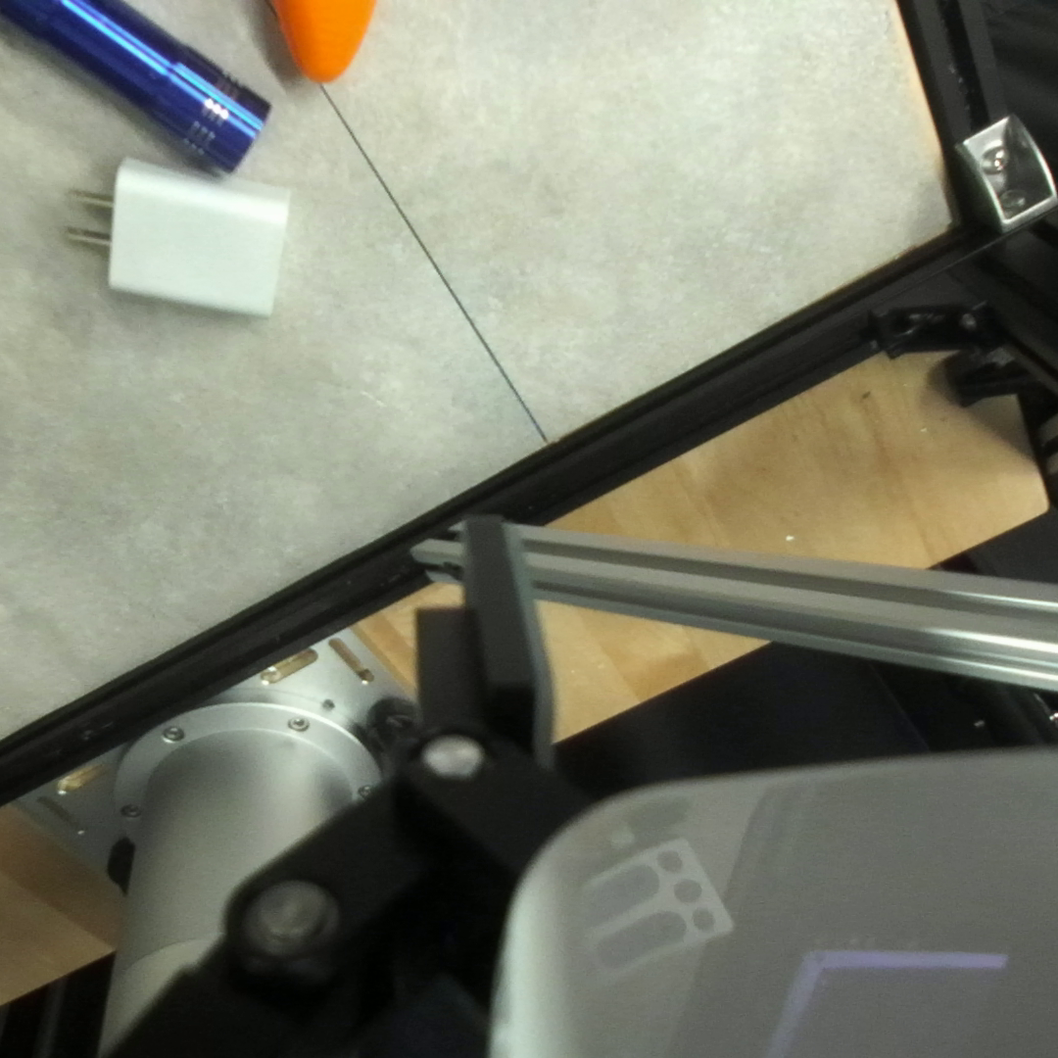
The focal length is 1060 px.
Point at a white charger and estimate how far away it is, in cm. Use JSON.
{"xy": [198, 225], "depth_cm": 32.2}
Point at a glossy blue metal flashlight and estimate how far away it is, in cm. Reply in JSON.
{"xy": [146, 60], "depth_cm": 30.1}
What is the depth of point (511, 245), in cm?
36.0
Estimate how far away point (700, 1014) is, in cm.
6.7
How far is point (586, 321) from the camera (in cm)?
37.7
